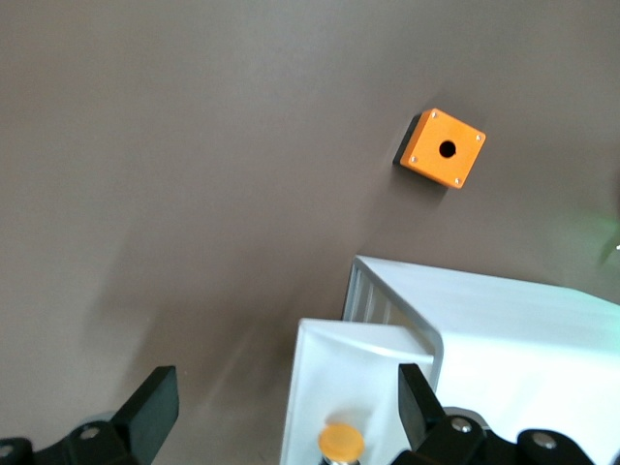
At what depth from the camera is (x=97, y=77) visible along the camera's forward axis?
1.501ft

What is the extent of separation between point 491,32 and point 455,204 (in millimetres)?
233

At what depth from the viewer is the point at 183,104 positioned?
473 millimetres

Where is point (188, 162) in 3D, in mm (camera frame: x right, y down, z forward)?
(-161, -93, 487)

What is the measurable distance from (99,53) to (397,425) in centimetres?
53.1

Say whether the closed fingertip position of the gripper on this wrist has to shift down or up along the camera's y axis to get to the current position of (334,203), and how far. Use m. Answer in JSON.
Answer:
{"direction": "up", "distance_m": 0.101}

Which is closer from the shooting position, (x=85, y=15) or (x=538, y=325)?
(x=538, y=325)

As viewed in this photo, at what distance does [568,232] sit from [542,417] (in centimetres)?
38.7

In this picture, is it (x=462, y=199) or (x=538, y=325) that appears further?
(x=462, y=199)

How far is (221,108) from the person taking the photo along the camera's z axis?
1.571 ft

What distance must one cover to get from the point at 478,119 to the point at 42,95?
563mm

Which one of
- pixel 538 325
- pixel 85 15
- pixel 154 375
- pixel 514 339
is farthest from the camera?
pixel 85 15

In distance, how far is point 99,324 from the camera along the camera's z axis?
514 mm

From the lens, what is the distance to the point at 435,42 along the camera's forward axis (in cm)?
49.0

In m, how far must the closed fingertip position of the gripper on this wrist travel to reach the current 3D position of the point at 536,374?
0.199

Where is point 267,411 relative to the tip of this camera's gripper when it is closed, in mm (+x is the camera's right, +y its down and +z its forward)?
(-56, 208, 400)

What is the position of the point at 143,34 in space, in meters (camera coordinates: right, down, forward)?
(-0.206, -0.244, 0.454)

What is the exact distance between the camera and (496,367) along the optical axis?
258mm

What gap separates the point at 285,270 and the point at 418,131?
254 millimetres

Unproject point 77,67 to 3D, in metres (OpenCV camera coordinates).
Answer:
(-0.287, -0.204, 0.453)

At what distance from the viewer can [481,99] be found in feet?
1.671

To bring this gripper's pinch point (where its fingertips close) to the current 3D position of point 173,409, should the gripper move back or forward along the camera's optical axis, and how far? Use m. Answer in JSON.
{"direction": "back", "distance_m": 0.021}

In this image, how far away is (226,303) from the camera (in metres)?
0.526

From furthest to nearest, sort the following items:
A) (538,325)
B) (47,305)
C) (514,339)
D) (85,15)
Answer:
(47,305), (85,15), (538,325), (514,339)

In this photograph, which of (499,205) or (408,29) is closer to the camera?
(408,29)

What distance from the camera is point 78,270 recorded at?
1.634 feet

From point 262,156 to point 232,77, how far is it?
104 mm
